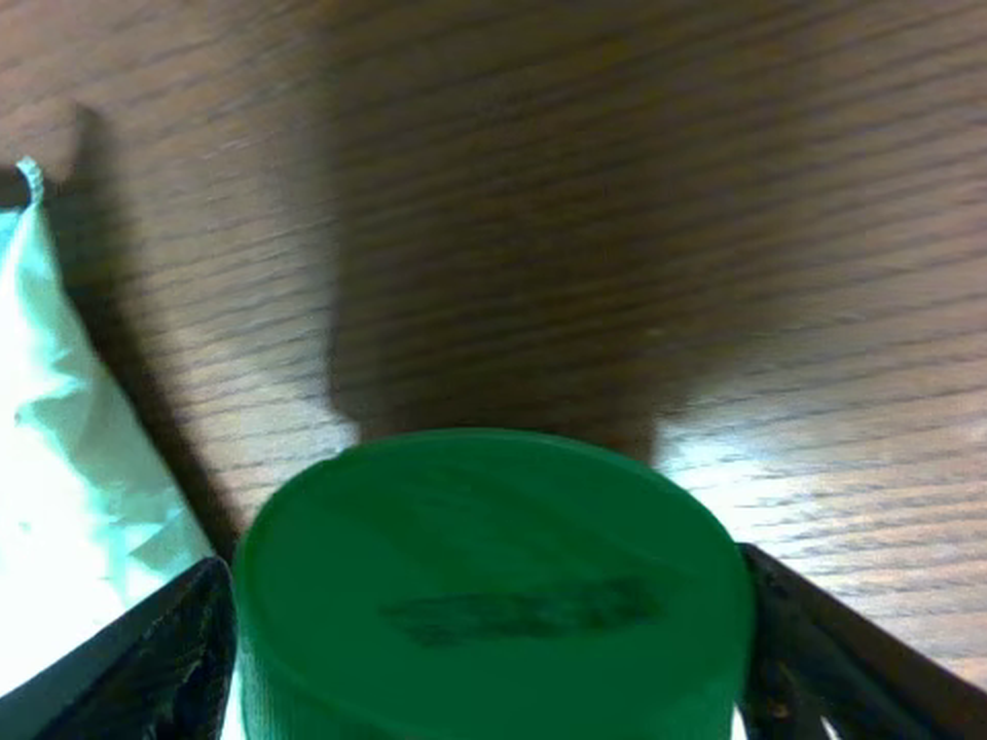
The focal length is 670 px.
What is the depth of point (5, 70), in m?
0.11
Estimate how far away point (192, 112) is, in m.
0.11
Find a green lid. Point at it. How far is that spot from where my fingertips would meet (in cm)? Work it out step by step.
Where the fingertips would meet: at (463, 612), depth ≈ 9.5 cm
Green lid: at (496, 586), depth ≈ 8.0 cm
Ahead = object depth - fingertip depth = 8.0 - 9.5 = -1.5 cm
Right of the fingertips ≈ 0.4 cm
Down from the fingertips ≈ -0.9 cm
Distance = sqrt(ahead^2 + right^2 + down^2) = sqrt((-1.5)^2 + 0.4^2 + (-0.9)^2) = 1.8 cm
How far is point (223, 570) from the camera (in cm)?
9.4
